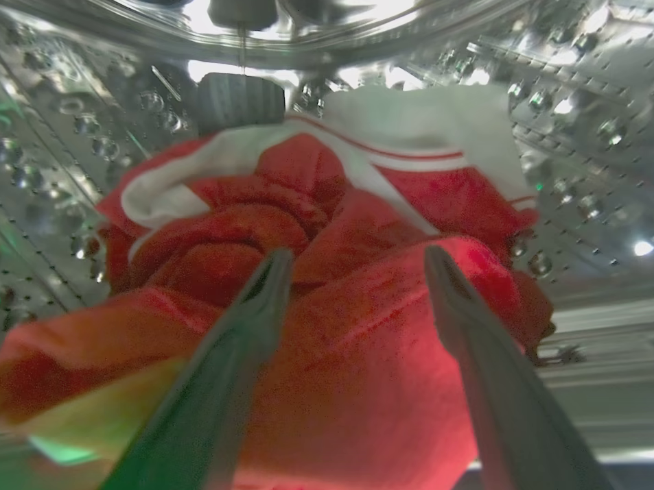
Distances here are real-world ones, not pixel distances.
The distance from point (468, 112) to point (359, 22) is 132 mm.
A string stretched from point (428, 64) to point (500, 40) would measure 61 mm.
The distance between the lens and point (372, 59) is 304 mm.
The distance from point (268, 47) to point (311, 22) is 43 mm.
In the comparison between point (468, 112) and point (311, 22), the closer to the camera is point (468, 112).
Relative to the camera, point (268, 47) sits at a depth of 299 mm.
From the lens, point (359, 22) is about 292 mm away.
